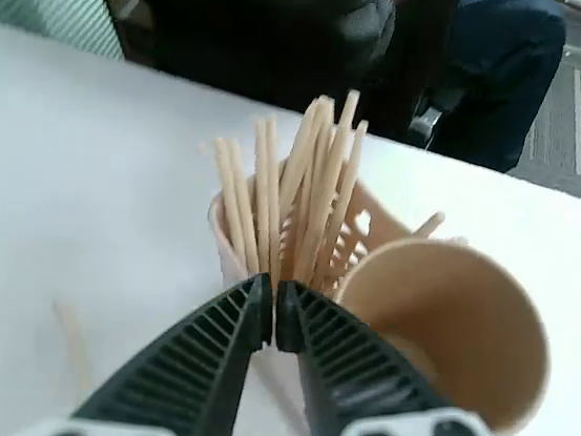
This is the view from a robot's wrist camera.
Operator: How far back from the lens is the spot at pixel (x=256, y=254)? Give it in centimeters.
Robot: 21.1 cm
Operator: From this vantage point, how far off is the spot at pixel (x=48, y=350)? Give it in centimeters.
Robot: 31.9 cm
Operator: Which is nearest the camera out of the spot at pixel (x=389, y=135) and the spot at pixel (x=472, y=199)?
Robot: the spot at pixel (x=472, y=199)
Operator: Depth estimate for the spot at pixel (x=66, y=161), please. Give it in centimeters.
Robot: 39.1 cm
